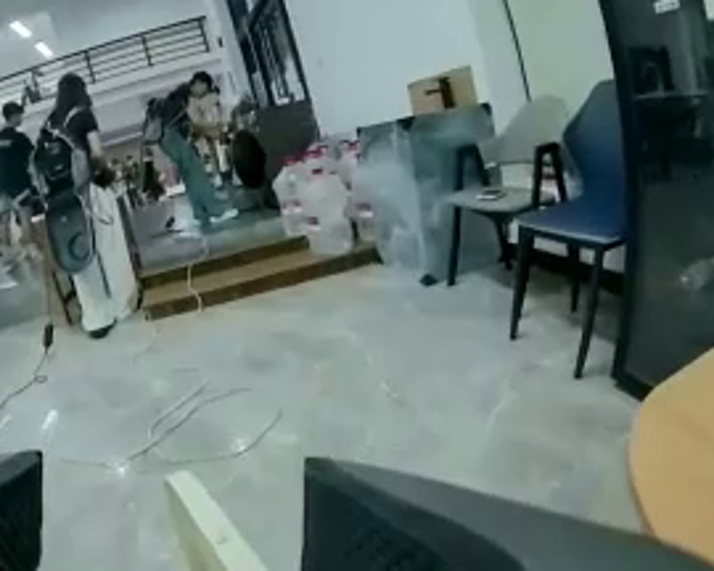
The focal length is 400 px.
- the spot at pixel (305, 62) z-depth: 12.2 feet
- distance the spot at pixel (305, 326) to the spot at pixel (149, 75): 13.2 feet
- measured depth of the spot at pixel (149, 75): 13.0 feet
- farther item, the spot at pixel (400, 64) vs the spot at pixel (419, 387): the spot at pixel (400, 64)
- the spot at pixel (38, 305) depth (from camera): 7.6 feet
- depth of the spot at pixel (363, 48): 9.2 feet
